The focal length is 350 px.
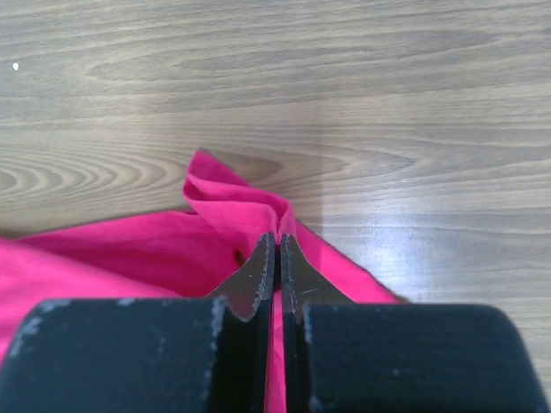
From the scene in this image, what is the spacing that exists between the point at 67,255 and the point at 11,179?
0.080m

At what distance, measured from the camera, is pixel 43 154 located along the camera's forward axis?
10.87 inches

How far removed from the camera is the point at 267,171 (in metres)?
0.256

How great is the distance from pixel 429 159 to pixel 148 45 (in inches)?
8.66

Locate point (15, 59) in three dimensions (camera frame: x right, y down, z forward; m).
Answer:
(-0.204, -0.115, 0.264)

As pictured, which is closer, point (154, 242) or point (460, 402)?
point (460, 402)

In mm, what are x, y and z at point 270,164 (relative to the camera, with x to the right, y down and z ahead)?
(-4, -33, 255)

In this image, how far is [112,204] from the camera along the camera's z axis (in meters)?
0.277

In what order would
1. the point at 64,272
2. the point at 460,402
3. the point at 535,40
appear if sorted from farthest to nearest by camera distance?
1. the point at 64,272
2. the point at 535,40
3. the point at 460,402

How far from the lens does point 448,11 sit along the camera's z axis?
0.221 meters

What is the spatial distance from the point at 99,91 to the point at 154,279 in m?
0.151

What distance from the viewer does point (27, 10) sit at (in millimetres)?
255

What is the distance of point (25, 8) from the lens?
0.255 metres

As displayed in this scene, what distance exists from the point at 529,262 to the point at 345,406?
283 mm

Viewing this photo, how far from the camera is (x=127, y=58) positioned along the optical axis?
25.3 cm

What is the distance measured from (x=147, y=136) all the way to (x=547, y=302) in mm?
326

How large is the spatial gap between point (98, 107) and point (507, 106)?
29.7 centimetres

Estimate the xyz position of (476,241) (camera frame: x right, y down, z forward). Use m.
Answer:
(0.146, 0.024, 0.245)

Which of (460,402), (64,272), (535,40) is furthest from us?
(64,272)

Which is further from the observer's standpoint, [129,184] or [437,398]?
[129,184]

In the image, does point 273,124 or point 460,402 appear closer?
point 460,402

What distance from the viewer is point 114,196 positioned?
27.6cm

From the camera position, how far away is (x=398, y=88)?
9.20 inches
